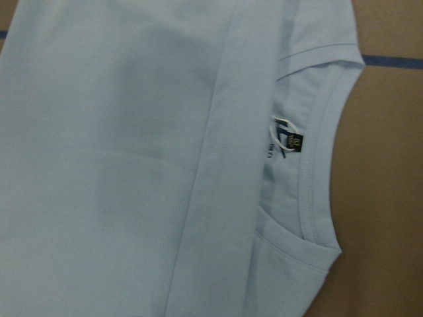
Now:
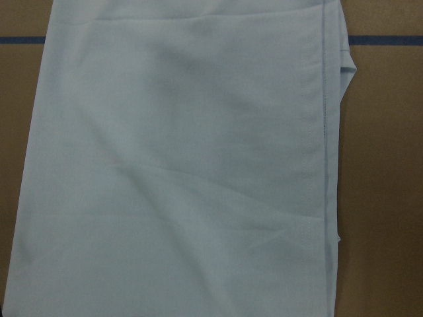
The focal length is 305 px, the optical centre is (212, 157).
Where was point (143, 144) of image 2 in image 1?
[138, 168]
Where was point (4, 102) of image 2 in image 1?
out of view
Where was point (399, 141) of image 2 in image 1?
out of view
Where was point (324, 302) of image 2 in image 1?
out of view
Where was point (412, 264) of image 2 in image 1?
out of view
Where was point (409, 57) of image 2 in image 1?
out of view
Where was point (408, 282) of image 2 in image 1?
out of view
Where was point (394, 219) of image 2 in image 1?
out of view
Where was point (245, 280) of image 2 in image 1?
out of view
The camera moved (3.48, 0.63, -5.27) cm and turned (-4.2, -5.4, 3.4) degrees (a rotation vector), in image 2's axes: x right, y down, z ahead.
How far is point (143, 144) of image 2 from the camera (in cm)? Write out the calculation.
In image 1: (138, 168)
Lens distortion: small
Without the rotation = (138, 168) rotated by (4.2, 5.4, -3.4) degrees = (168, 149)
Disparity in x = 168 − 143 = 25 px
Pixels from centre = 168 − 212 = -44 px
Depth = (focal length × move right − pixels from centre × move ahead) / disparity = (305 × 3.48 − (-44) × (-5.27)) / 25 = (1061.4 − 231.88) / 25 = 829.52 / 25 = 33.2 cm
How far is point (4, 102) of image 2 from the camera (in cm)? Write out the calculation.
In image 1: out of view, so can't triangulate
Depth by eye ≈ 38.7 cm
